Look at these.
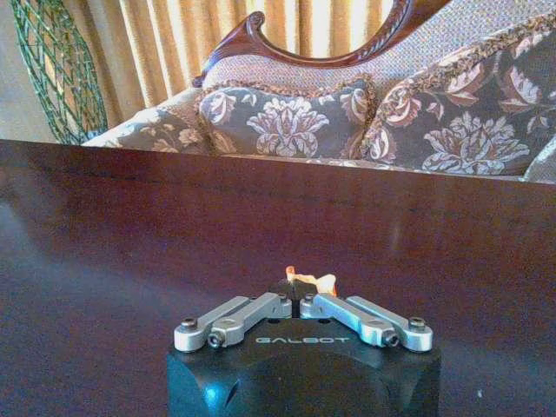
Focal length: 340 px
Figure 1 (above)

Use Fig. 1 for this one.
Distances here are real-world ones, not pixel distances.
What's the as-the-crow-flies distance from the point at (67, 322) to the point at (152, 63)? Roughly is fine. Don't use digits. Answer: two hundred thirty centimetres
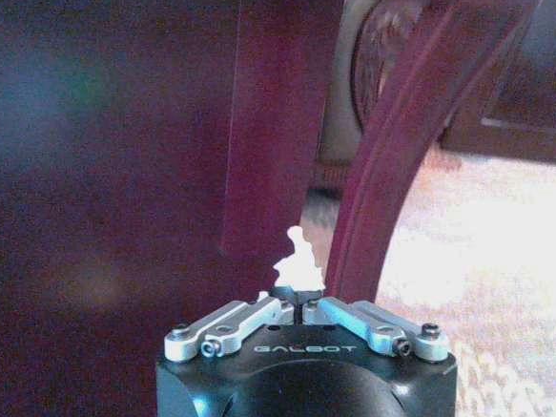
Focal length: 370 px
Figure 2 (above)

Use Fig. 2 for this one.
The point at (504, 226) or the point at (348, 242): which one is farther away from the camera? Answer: the point at (504, 226)
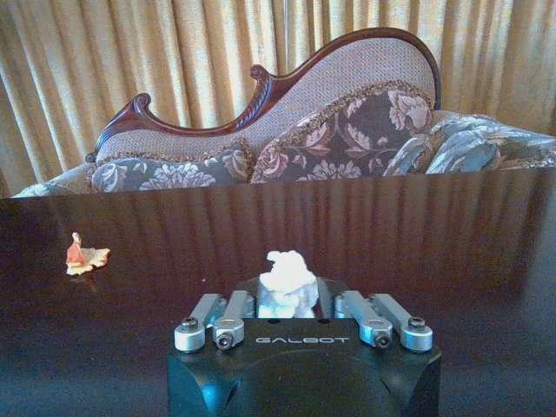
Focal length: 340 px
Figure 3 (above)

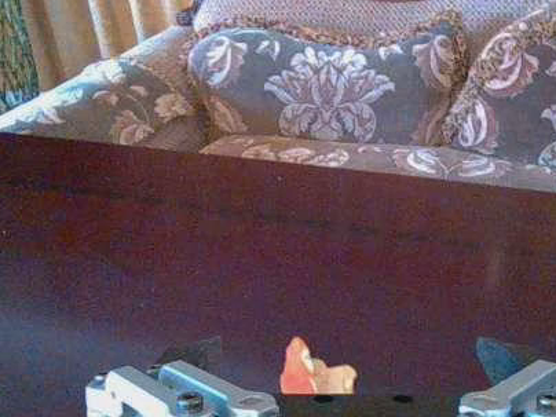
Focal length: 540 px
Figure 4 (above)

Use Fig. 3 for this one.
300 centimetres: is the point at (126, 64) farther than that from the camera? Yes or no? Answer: no
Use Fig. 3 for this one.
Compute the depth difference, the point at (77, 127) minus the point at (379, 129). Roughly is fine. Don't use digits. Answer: eighty-eight centimetres
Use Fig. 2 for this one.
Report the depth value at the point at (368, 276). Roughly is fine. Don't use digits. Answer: forty-five centimetres
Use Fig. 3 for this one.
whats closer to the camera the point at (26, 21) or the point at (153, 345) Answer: the point at (153, 345)
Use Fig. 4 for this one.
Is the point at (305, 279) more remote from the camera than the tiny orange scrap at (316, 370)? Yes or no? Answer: yes
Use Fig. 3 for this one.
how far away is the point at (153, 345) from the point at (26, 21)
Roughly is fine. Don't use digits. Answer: two hundred forty-six centimetres
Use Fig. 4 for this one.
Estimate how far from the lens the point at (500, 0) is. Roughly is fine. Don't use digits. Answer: one hundred twenty-eight centimetres
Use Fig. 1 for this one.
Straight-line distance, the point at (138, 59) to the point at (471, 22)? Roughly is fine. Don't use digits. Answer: one hundred eighty-nine centimetres
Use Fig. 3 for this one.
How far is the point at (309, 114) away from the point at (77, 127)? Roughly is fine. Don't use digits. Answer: one hundred sixty-two centimetres
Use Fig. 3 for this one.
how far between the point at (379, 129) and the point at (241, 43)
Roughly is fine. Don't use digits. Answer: one hundred eight centimetres
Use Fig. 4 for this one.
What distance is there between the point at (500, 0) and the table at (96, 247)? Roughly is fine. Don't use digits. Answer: one hundred twenty-six centimetres
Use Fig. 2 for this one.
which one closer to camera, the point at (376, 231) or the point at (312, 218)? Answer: the point at (376, 231)
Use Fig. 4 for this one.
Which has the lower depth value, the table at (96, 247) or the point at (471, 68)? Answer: the table at (96, 247)
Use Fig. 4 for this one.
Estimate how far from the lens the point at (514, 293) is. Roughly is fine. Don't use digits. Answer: twenty-seven centimetres
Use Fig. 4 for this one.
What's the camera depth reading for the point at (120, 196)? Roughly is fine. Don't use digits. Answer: thirty-nine centimetres
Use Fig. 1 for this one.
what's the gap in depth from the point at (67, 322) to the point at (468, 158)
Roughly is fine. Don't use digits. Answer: eighty-eight centimetres
